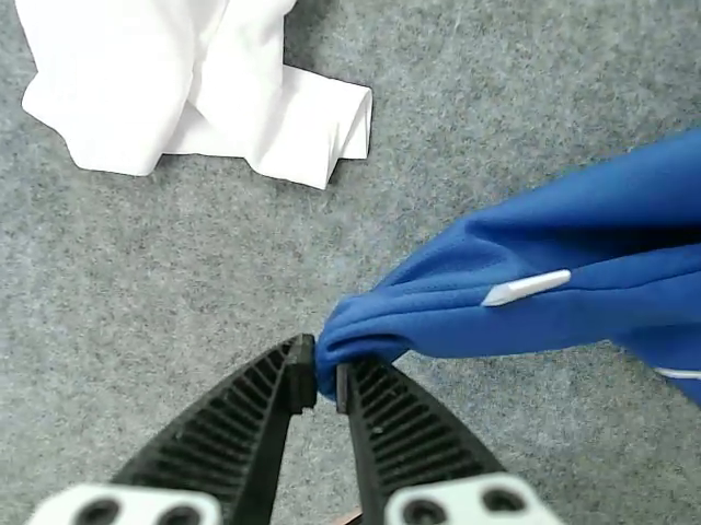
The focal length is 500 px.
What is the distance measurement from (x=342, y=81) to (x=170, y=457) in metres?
0.166

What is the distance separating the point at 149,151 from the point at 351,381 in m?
0.139

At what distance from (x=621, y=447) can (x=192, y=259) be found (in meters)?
0.212

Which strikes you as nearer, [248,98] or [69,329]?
[248,98]

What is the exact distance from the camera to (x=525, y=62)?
0.201 m

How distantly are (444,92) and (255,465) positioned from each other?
16.8 centimetres

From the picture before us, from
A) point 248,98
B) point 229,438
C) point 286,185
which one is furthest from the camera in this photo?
point 286,185

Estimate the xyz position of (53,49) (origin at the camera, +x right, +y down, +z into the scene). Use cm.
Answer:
(-10.7, -7.9, 18.8)

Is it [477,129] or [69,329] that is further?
[69,329]

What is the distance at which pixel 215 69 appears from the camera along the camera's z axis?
18.7cm

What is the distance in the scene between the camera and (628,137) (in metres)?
0.203

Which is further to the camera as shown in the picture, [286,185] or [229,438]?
[286,185]

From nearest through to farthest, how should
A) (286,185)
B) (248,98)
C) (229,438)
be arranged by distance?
(229,438)
(248,98)
(286,185)

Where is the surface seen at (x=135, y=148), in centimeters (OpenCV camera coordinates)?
(-8.2, -4.4, 20.1)

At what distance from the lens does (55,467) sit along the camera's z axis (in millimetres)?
249

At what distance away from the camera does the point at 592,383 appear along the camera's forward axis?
22.2cm

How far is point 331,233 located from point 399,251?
31 mm

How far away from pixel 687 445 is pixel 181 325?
237 millimetres

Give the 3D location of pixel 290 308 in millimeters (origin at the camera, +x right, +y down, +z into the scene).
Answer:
(-22, 23, 226)

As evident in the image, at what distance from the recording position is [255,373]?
4.50 inches

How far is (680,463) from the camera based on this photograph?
0.739 feet

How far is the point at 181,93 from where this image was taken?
0.625 feet

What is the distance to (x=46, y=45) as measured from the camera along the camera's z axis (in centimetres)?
18.8
